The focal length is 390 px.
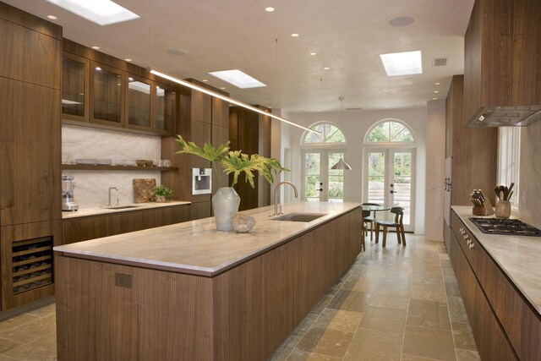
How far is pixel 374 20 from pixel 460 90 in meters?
2.73

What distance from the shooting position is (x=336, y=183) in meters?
9.88

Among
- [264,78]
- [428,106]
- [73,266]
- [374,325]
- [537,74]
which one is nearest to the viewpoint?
[73,266]

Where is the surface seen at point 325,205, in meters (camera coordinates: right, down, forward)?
(0.82, 0.36, 5.70)

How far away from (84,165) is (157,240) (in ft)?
9.06

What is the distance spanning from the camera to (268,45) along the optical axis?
469cm

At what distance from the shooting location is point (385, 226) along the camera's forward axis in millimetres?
7109

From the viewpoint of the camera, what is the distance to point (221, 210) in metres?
3.07

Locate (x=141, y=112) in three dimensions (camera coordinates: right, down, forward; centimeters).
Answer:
(-188, -98, 561)

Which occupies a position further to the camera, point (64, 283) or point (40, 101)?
point (40, 101)

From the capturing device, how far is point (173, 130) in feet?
20.8

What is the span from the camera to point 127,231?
488cm

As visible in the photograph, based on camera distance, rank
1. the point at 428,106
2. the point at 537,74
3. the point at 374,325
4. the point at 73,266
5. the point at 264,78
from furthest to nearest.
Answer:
the point at 428,106
the point at 264,78
the point at 374,325
the point at 537,74
the point at 73,266

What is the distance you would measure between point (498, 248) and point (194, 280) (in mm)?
1852

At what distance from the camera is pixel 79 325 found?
2254 mm

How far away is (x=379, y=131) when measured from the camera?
31.0 ft

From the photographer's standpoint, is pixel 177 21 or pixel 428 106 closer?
pixel 177 21

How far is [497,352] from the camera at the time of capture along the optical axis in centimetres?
201

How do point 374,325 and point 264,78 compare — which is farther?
point 264,78

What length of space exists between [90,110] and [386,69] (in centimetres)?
423

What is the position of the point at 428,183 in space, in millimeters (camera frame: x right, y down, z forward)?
(3159, 51, 7730)

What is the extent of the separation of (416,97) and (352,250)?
12.3 feet

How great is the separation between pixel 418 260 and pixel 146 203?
4330 millimetres
